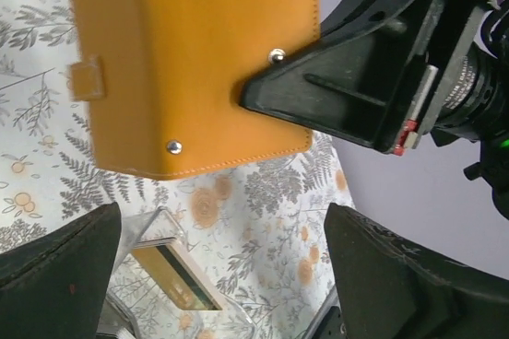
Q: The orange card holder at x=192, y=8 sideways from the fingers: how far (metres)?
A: 0.015 metres left
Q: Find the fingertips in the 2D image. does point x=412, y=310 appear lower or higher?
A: lower
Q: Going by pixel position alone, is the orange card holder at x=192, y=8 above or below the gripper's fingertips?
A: above
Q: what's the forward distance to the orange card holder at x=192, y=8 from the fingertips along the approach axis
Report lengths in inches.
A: 3.2 inches
